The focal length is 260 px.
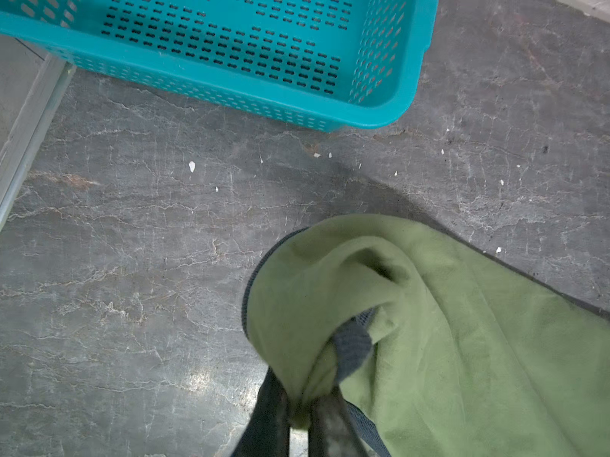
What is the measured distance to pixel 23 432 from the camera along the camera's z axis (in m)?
0.24

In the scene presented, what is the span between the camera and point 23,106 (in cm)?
26.0

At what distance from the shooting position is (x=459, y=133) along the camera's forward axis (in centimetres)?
28.5

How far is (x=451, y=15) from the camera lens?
11.65 inches

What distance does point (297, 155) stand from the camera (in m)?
0.27

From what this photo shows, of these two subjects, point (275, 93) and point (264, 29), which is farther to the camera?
point (264, 29)

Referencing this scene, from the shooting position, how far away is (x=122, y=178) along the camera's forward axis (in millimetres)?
258

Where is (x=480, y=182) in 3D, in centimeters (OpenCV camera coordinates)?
(19.3, -4.7, 28.2)

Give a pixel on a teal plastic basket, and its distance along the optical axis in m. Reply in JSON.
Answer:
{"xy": [386, 115], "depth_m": 0.170}

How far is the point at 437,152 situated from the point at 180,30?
0.31 meters

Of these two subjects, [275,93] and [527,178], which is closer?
[275,93]

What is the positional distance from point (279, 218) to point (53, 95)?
0.27 m

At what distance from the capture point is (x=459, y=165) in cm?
28.2

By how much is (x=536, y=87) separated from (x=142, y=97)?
1.459 ft

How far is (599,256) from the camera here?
286 mm

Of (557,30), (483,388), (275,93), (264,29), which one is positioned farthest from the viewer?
(557,30)

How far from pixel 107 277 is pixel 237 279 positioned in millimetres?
127

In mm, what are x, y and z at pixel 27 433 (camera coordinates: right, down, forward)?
(-254, 175, 236)
